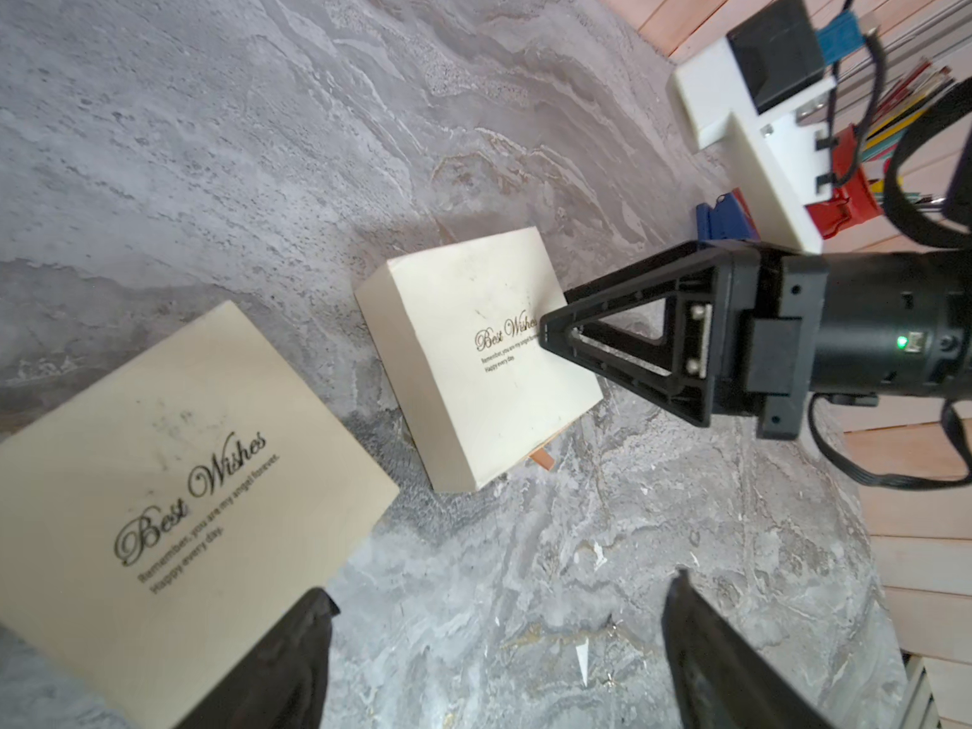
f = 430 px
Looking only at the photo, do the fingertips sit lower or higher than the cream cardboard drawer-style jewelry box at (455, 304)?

lower

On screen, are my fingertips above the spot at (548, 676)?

yes

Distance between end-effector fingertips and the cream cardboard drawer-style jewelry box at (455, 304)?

109 millimetres

